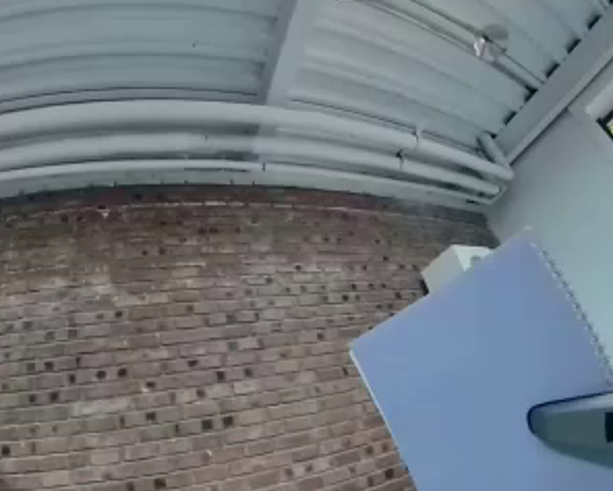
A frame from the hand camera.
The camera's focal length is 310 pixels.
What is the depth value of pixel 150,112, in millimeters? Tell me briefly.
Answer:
Seen from the camera, pixel 150,112 lies at a depth of 1244 mm.
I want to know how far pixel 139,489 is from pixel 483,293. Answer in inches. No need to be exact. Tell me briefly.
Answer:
Straight-line distance, pixel 139,489 to pixel 483,293: 45 in.
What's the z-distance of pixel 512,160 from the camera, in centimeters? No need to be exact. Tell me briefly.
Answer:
Pixel 512,160 lies at roughly 236 cm from the camera.
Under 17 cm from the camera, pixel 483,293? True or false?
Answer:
False.
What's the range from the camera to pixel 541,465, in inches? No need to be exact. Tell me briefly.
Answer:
The distance between the lens and pixel 541,465 is 7 in.
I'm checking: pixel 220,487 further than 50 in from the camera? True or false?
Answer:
False.
